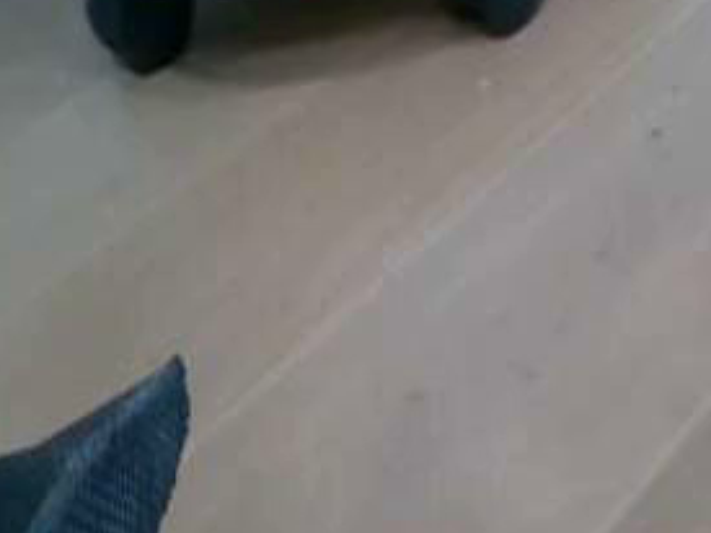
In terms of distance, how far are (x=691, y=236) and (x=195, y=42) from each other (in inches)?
14.12

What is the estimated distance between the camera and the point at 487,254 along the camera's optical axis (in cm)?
38.6

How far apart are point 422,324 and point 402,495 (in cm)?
7.1

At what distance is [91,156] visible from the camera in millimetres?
530

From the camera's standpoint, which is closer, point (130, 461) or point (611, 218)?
point (130, 461)

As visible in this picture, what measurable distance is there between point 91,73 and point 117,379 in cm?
25.1

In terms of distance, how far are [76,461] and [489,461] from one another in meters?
0.234

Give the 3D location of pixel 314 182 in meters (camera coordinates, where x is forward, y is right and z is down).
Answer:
(0.457, -0.020, -0.033)

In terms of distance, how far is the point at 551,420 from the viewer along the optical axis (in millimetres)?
317

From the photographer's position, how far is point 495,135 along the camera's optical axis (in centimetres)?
44.1

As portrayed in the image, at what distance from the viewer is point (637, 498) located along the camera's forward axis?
286 millimetres

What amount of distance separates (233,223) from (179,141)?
86mm

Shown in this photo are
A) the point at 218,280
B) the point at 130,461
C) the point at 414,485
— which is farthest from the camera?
the point at 218,280

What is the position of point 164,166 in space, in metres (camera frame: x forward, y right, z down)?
(0.504, -0.108, -0.041)

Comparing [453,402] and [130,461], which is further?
[453,402]

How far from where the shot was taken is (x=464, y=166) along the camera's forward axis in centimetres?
43.0

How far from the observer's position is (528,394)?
1.078ft

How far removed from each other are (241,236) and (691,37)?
0.839ft

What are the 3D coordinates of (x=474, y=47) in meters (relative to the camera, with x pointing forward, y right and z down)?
(0.498, 0.071, -0.095)

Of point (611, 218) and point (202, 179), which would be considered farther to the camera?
point (202, 179)

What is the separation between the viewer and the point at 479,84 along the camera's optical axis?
18.67 inches

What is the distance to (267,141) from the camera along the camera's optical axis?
19.37 inches

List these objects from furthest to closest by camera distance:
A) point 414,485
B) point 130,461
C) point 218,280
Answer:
point 218,280 → point 414,485 → point 130,461
